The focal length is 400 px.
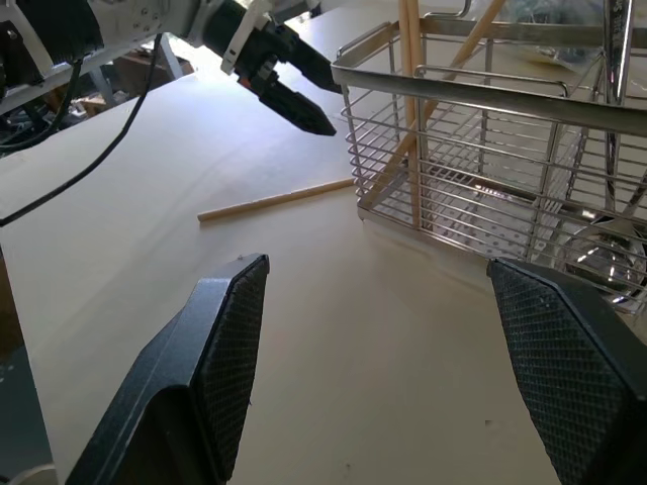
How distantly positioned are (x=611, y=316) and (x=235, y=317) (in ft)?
0.213

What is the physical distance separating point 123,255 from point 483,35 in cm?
35.6

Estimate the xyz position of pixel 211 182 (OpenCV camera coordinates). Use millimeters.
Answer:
(-120, -68, 448)

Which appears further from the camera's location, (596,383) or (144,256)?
(144,256)

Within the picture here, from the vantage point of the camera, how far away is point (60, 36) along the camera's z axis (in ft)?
0.879

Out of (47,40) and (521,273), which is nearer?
(521,273)

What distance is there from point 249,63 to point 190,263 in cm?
18.3

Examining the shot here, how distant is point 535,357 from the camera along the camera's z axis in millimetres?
78

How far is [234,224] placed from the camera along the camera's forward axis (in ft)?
1.266

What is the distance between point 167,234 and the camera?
1.303ft

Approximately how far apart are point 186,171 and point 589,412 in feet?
1.559

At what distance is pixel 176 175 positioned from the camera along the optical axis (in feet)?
1.557

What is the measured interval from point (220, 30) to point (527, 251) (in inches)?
11.49

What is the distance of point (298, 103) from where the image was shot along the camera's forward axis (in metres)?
0.367

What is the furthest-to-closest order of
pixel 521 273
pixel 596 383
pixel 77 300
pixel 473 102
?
pixel 77 300, pixel 473 102, pixel 521 273, pixel 596 383

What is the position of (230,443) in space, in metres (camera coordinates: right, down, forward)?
(-0.015, 0.035, 0.070)

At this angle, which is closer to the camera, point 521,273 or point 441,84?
point 521,273

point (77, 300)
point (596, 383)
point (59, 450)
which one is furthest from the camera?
point (77, 300)

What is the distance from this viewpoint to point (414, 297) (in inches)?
11.07

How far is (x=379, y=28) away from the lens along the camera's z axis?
282 millimetres

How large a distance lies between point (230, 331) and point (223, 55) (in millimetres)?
330

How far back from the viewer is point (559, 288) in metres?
0.074

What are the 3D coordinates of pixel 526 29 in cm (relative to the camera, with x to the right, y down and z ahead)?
(12.2, -12.5, 23.0)
